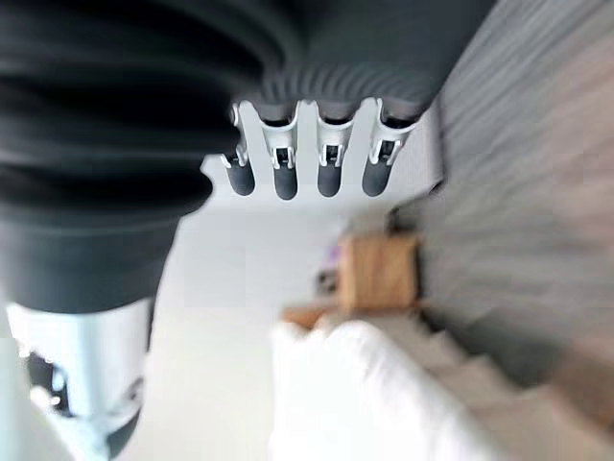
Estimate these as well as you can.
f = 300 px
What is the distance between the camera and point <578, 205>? ~70.7 cm
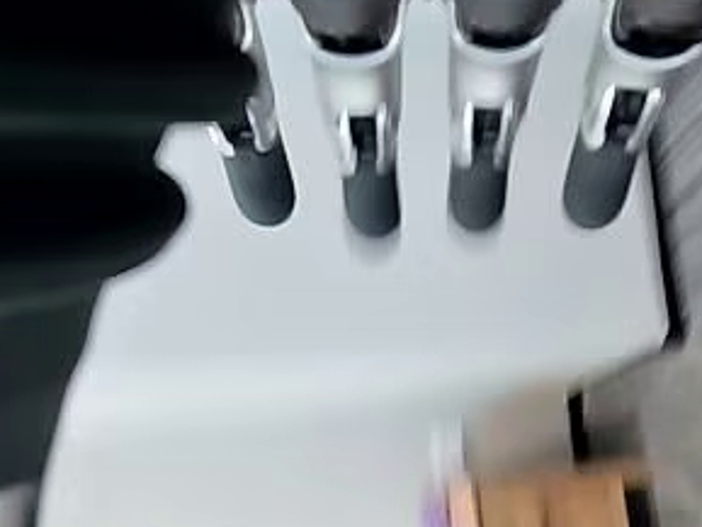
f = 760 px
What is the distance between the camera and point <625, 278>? ~127.4 cm
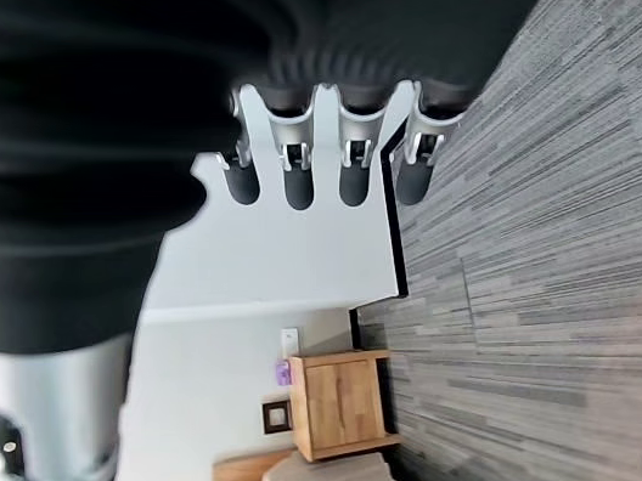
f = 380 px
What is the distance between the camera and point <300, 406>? ~137.3 cm
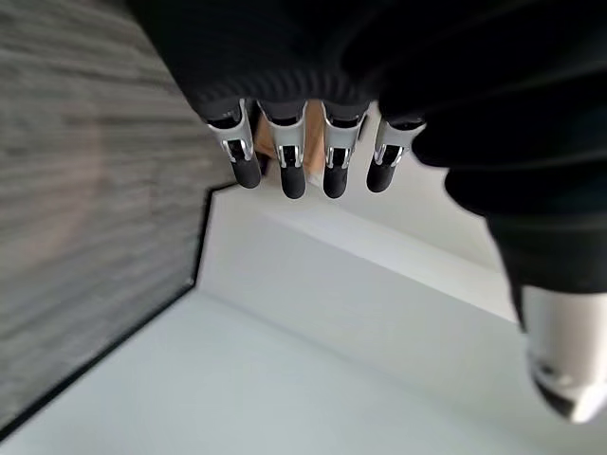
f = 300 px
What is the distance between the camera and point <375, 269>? ~121.1 cm
